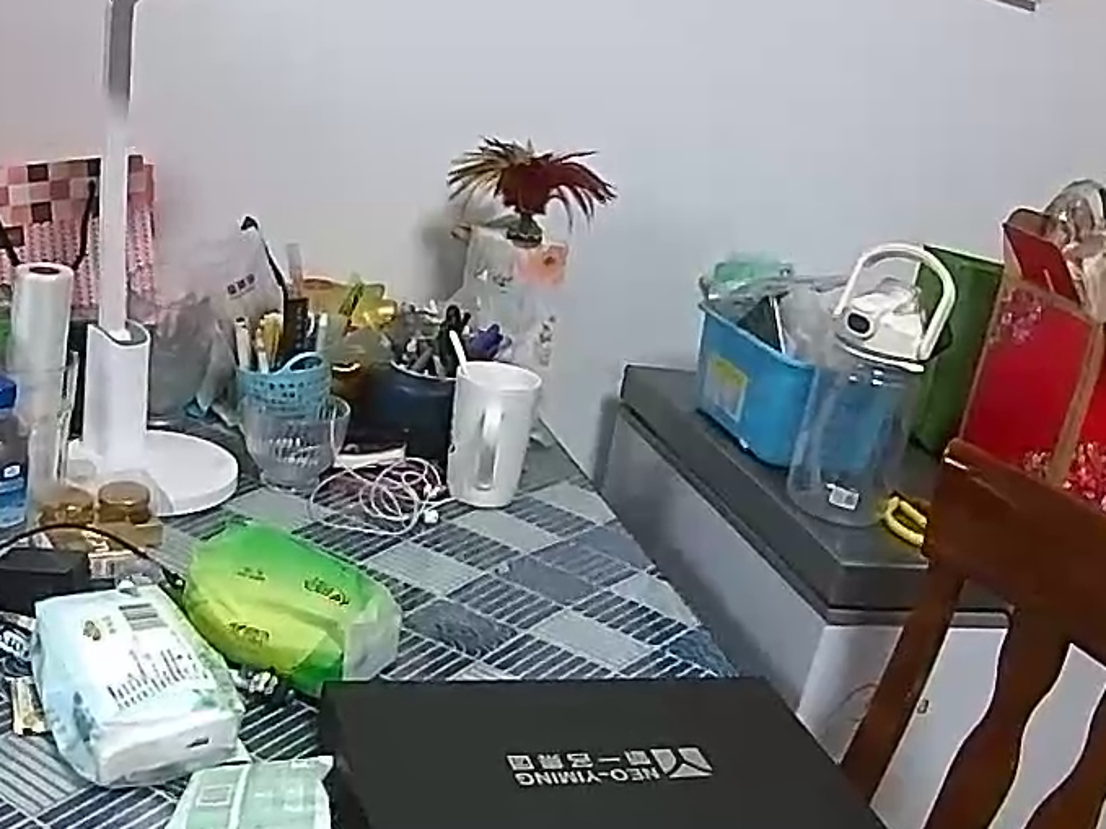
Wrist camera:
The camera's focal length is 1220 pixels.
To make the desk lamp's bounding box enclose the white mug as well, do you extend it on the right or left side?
right
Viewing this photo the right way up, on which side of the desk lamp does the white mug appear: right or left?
right
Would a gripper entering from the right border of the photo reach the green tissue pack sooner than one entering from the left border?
no
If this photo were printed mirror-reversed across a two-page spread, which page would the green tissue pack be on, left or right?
right
